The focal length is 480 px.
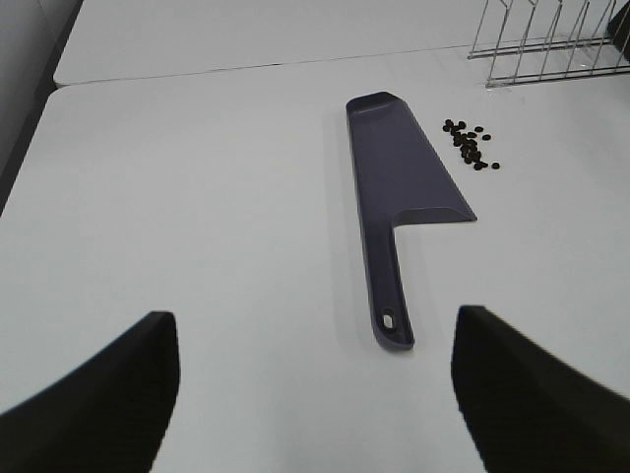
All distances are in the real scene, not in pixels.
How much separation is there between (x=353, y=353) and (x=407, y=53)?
1.364 feet

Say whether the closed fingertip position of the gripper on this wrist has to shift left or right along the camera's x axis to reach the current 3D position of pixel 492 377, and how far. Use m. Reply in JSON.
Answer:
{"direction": "right", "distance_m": 0.036}

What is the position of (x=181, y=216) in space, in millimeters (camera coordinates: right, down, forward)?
(-124, 1, 459)

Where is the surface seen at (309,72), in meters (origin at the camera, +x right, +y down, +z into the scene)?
(-0.005, -0.178, 0.608)

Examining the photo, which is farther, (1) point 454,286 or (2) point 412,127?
(2) point 412,127

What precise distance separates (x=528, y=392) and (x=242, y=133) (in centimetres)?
47.9

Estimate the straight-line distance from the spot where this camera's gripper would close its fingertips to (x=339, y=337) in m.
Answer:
0.262

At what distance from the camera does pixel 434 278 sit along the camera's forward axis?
0.407m

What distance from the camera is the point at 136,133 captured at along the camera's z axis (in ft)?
1.773

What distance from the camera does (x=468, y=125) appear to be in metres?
0.531

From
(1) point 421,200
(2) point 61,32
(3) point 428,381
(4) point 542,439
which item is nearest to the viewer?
(4) point 542,439

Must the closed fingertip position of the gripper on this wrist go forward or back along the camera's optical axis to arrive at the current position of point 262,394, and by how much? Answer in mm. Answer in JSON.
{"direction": "forward", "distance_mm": 227}

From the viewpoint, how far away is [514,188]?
1.538 ft

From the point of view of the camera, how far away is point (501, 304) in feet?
1.275

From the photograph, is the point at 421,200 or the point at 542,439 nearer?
the point at 542,439

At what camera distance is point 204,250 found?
1.417 ft

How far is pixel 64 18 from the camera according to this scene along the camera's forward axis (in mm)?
772

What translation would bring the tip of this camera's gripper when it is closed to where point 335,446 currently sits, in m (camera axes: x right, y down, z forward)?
(0.015, 0.122, 0.203)

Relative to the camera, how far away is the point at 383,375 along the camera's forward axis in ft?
1.161

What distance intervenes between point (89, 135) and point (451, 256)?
405mm

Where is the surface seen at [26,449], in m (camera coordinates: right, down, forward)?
(-0.038, 0.031, 0.065)

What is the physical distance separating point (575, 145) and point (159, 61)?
0.502 meters

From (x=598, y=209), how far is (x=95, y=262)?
45.3cm

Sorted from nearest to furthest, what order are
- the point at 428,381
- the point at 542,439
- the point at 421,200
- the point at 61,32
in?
1. the point at 542,439
2. the point at 428,381
3. the point at 421,200
4. the point at 61,32

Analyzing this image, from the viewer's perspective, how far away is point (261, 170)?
0.496m

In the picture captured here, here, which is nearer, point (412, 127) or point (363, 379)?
point (363, 379)

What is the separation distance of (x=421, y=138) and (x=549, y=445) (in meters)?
0.453
